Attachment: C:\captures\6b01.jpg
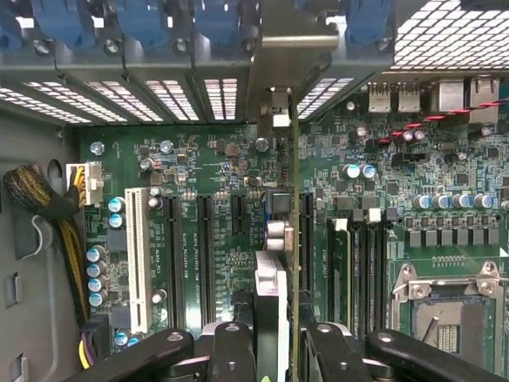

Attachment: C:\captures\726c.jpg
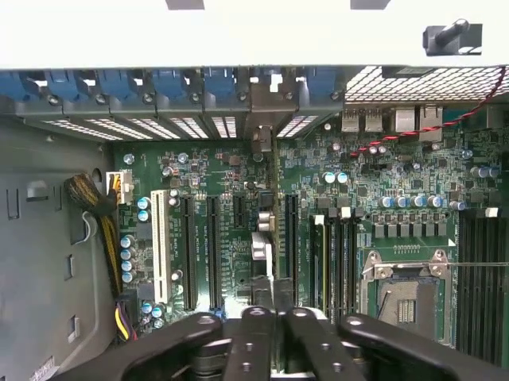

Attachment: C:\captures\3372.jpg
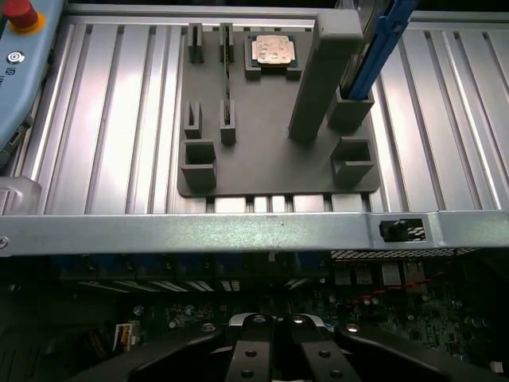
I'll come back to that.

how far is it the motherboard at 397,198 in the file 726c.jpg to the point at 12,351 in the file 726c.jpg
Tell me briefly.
Estimated: 25.7 centimeters.

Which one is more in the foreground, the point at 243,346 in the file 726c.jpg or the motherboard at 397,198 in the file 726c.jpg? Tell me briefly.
the point at 243,346 in the file 726c.jpg

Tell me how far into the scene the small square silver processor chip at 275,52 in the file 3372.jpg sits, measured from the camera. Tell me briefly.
Somewhere near 36.6 centimeters.

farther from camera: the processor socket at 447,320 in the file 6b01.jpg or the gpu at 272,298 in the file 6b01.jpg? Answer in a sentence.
It's the processor socket.

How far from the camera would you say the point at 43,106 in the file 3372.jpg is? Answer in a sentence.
The camera is 34.9 centimeters from the point at 43,106 in the file 3372.jpg.

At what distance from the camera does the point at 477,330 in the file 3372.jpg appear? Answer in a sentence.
Its depth is about 26.1 centimeters.

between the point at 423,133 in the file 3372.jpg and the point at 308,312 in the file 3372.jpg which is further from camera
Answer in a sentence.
The point at 423,133 in the file 3372.jpg is the more distant one.

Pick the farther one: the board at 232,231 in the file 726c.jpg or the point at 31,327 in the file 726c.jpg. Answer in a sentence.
My answer is the board at 232,231 in the file 726c.jpg.

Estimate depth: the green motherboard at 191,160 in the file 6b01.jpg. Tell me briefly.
Depth: 21.2 centimeters.

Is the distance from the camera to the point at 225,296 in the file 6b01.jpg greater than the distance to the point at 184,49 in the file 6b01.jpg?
Yes.

